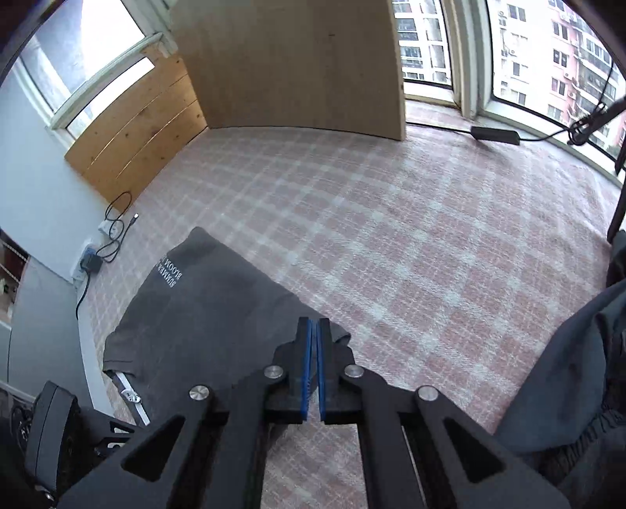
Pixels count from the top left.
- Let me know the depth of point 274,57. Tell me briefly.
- Roughly 28.7cm.
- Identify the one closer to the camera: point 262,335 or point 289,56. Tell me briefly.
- Point 262,335, by the look of it.
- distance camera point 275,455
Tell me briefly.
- Maybe 14.3cm.
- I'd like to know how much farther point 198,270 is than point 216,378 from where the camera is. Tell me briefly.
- Around 7.1cm, I think.
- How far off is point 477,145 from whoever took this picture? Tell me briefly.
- It's roughly 23.3cm from the lens.
